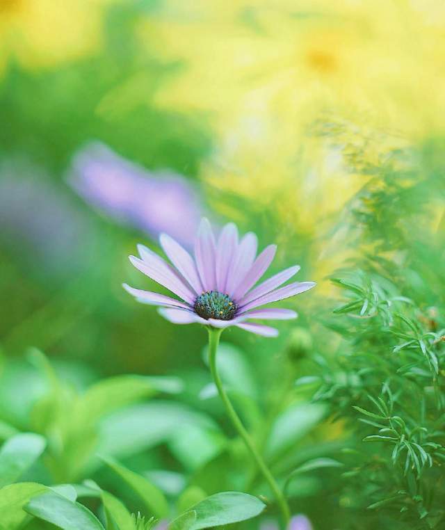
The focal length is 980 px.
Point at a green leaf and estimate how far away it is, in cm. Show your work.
Location: (146, 427)
Opposite edges: (99, 438), (207, 416)
Size in the image = √((207 − 99)² + (438 − 416)²) = 110 px
Actual size ≈ 4.5 cm
Distance from the camera = focal length × actual size / size in the image = 980 × 4.5 / 110 = 40.1 cm
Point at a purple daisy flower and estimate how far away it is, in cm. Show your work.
Location: (217, 281)
Opposite edges: (132, 263), (310, 288)
Size in the image = √((310 − 132)² + (288 − 263)²) = 180 px
Actual size ≈ 5.5 cm
Distance from the camera = focal length × actual size / size in the image = 980 × 5.5 / 180 = 29.9 cm
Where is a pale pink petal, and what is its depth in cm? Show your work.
Location: (279, 295)
Opposite edges: (239, 309), (314, 282)
Size in the image = √((314 − 239)² + (309 − 282)²) = 80 px
Actual size ≈ 2.2 cm
Distance from the camera = focal length × actual size / size in the image = 980 × 2.2 / 80 = 26.9 cm
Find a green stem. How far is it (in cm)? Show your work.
Location: (240, 427)
Opposite edges: (208, 327), (286, 524)
Size in the image = √((286 − 208)² + (524 − 327)²) = 212 px
Actual size ≈ 6.4 cm
Distance from the camera = focal length × actual size / size in the image = 980 × 6.4 / 212 = 29.6 cm
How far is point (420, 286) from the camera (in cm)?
33.1
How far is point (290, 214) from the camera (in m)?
0.48
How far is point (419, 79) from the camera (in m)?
0.57
